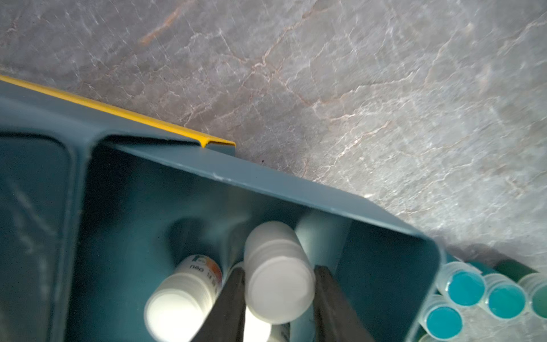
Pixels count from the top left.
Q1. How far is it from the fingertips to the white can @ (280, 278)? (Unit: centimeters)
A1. roughly 1.8 cm

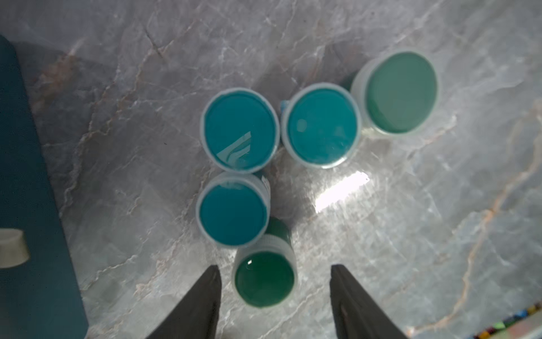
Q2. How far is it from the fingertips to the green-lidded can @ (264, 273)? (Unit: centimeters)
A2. roughly 0.6 cm

